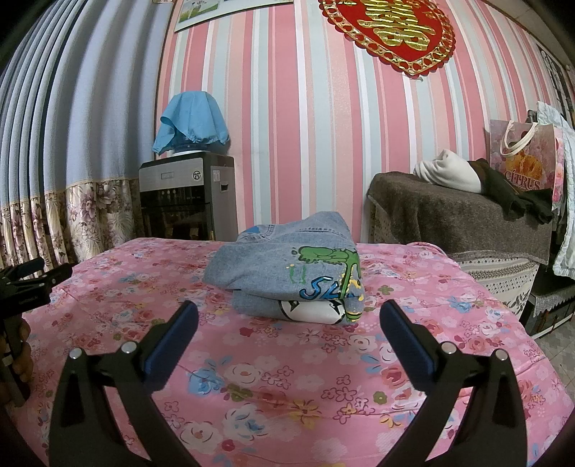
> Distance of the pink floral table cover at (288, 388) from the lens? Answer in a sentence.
Looking through the camera, the pink floral table cover at (288, 388) is about 17.2cm away.
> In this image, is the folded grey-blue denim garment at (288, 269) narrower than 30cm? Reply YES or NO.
YES
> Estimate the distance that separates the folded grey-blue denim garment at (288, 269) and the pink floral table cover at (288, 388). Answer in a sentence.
A string stretched from the folded grey-blue denim garment at (288, 269) to the pink floral table cover at (288, 388) would measure 14.8cm.
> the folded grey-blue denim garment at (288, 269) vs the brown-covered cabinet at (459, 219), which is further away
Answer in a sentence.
Between the folded grey-blue denim garment at (288, 269) and the brown-covered cabinet at (459, 219), the greater distance from the camera belongs to the brown-covered cabinet.
